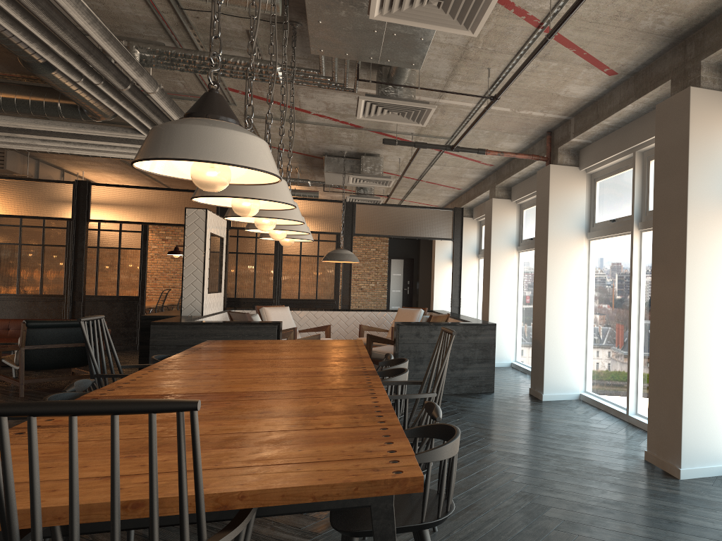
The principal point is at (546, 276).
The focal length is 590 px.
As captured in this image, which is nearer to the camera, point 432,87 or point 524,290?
point 432,87

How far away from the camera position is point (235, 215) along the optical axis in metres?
2.71

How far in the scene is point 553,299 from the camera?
6.64 metres

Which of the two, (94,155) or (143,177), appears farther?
(143,177)

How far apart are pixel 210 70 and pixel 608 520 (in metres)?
2.79

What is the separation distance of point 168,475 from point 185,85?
5382mm

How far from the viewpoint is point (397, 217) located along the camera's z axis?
1074 centimetres

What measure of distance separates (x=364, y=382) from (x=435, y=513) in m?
0.96

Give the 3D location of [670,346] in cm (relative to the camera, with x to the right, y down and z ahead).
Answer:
(87, 49, 413)

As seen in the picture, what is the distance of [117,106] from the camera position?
201 inches

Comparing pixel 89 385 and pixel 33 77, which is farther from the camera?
pixel 33 77

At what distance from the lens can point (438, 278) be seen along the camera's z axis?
1455cm

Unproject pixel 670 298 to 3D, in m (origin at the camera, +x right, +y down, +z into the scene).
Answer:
(0.88, 0.16, 4.15)

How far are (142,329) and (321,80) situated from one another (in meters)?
4.18

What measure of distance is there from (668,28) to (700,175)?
1.06m

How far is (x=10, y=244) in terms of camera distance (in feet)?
31.7

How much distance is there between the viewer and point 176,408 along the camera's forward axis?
1.12 metres

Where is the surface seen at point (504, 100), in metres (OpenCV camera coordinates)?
(-0.42, -1.73, 5.76)

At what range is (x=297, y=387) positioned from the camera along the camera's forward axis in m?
2.63

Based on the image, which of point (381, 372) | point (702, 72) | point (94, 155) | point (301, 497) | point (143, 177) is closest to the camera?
point (301, 497)

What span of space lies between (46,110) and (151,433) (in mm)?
6082

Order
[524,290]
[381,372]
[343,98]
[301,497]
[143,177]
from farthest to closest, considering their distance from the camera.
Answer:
[143,177] > [524,290] > [343,98] > [381,372] > [301,497]

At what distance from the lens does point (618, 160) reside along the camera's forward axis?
607 centimetres
